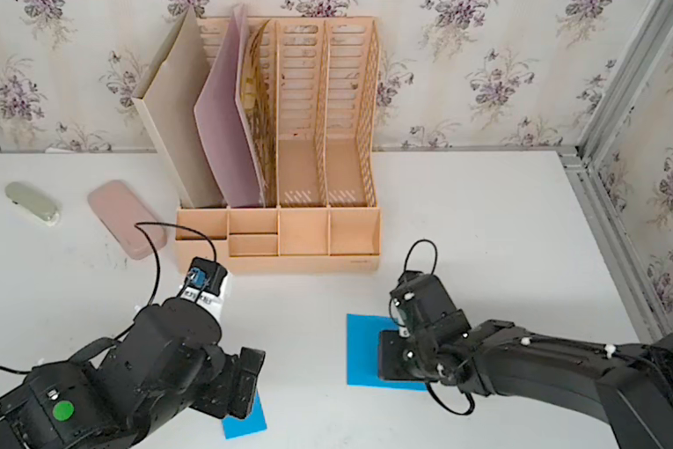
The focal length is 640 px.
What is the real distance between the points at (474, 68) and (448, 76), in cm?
4.7
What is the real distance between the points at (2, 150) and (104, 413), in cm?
90.6
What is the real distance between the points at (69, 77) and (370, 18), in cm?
54.1
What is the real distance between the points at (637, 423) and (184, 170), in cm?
68.3
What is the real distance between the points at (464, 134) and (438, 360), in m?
0.66
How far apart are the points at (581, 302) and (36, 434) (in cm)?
87.1
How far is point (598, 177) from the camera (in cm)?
126.8
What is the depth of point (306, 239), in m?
1.04
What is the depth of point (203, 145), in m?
0.93
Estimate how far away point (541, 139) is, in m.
1.27
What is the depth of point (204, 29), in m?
1.09
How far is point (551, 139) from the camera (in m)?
1.27
